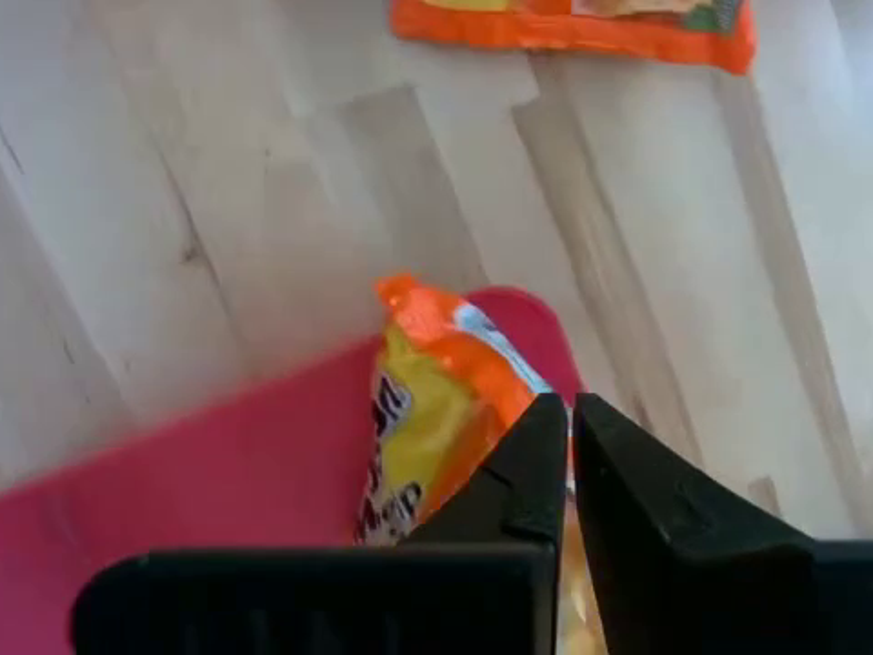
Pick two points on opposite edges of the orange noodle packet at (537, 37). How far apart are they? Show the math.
True size ≈ 12.4 cm
Endpoints: (402, 37), (755, 37)
Size in pixels = 755 − 402 = 353 px
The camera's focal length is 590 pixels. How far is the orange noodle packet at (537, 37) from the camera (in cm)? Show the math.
Distance = focal length × true size / size in pixels = 590 × 12.4 / 353 = 20.7 cm
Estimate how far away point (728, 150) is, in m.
0.24
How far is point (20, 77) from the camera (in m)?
0.18
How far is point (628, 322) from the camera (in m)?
0.24
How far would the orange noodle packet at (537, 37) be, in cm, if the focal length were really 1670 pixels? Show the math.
Distance = focal length × true size / size in pixels = 1670 × 12.4 / 353 = 58.7 cm
